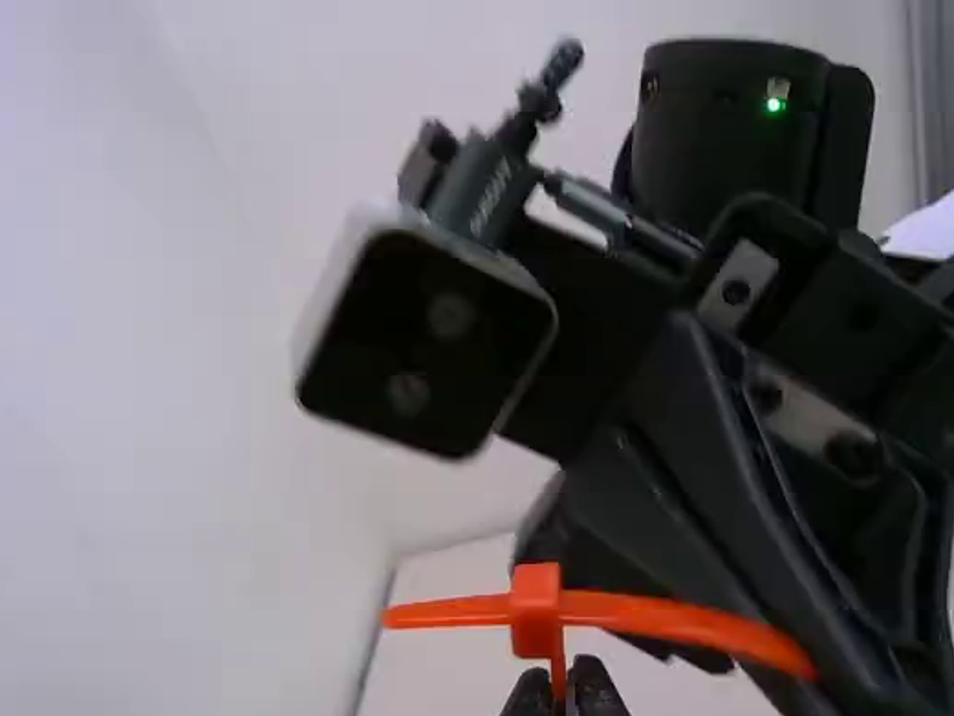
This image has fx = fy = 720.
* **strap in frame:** Yes.
